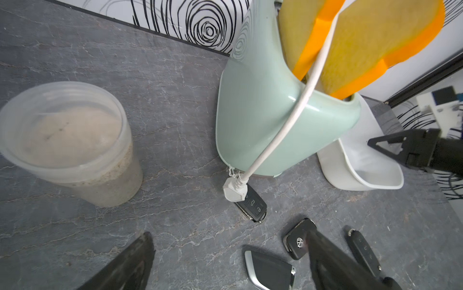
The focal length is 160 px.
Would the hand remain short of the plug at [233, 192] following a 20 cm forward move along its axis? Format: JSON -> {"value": false}
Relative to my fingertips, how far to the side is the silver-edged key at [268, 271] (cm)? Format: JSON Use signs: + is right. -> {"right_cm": 5.1}
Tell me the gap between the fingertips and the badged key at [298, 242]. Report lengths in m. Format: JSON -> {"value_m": 0.198}
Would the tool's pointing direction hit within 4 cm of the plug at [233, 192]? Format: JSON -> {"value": false}
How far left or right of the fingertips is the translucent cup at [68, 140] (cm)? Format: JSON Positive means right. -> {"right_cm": -10.2}
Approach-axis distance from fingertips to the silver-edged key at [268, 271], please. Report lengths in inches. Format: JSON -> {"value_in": 2.3}
